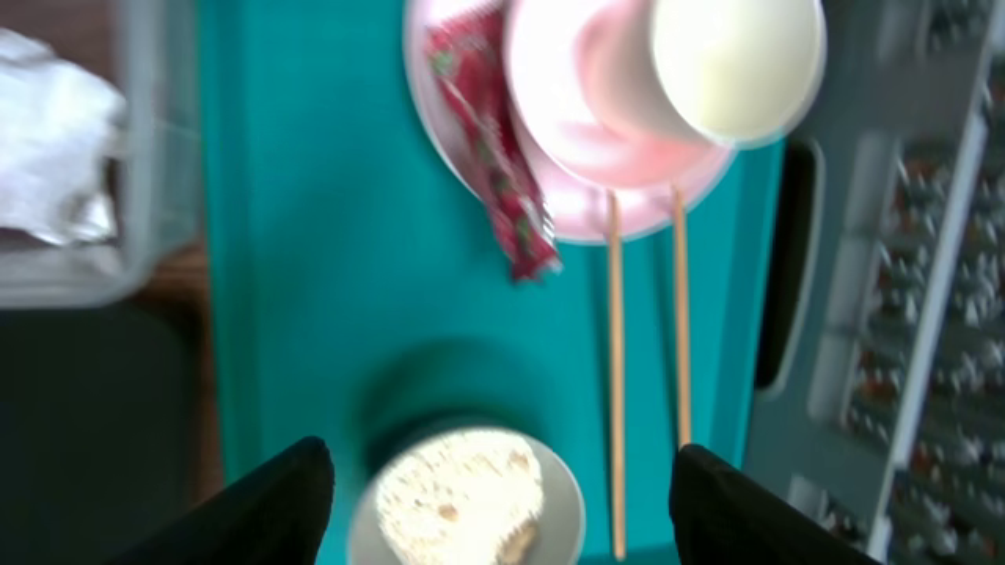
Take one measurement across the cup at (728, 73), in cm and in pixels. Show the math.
Actual span ~ 10.6 cm
Opposite edges: (581, 73), (822, 73)
Apparent span = 822 - 581 = 241 px
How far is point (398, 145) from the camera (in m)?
0.26
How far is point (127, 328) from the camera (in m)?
0.24
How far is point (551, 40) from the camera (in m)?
0.26
